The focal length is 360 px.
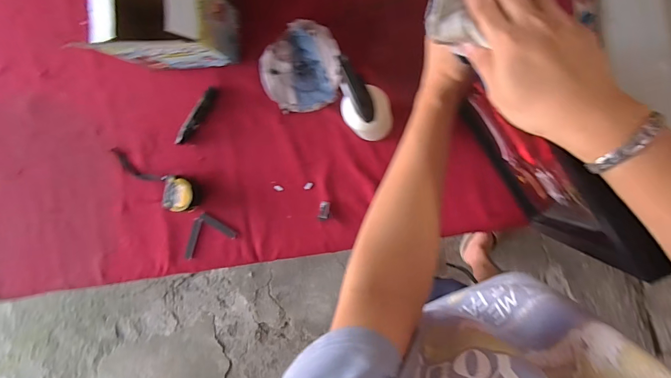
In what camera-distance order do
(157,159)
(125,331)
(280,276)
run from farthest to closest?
(125,331)
(280,276)
(157,159)

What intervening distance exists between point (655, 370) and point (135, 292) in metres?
1.74

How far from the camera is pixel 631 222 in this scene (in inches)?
11.31

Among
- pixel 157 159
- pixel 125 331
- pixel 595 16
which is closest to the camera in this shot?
pixel 595 16

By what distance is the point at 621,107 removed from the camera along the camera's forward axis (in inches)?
10.07

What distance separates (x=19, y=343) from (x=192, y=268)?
1.69 meters

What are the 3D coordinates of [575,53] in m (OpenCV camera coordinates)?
(0.178, -0.100, 0.270)

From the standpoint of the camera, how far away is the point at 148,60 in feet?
2.20

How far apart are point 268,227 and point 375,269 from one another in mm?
404

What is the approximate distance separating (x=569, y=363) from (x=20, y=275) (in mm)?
1031

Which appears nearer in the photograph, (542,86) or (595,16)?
(542,86)

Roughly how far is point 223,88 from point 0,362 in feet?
6.54

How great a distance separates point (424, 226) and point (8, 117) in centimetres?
93.1

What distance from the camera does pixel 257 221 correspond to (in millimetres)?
716

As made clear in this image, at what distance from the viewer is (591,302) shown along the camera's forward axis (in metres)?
1.27

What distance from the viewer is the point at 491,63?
306 mm

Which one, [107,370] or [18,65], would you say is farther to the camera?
[107,370]

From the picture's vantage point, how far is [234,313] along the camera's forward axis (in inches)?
59.17

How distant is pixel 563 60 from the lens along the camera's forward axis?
0.27 metres

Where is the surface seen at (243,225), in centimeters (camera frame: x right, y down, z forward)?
(-18.2, 7.3, 72.1)

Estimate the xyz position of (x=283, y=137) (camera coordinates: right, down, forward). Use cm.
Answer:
(-10.1, -9.9, 70.4)

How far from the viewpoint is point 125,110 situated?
766mm

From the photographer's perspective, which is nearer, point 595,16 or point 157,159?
point 595,16
